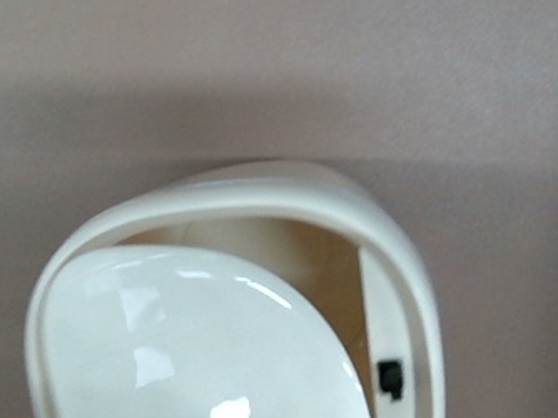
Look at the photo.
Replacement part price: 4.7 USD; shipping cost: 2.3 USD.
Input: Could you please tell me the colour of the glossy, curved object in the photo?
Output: White
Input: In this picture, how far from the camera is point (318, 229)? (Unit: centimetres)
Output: 19.5 centimeters.
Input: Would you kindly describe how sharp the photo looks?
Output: Somewhat soft and slightly blurry
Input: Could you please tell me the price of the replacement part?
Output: The replacement part costs 4.7 USD.
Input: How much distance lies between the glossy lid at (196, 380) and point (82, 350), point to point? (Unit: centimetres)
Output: 3.6 centimeters.
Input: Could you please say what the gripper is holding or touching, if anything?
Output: No gripper is visible
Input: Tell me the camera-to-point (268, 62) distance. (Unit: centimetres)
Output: 31.3 centimeters.
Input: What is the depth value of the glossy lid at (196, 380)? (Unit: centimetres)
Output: 19.4 centimeters.
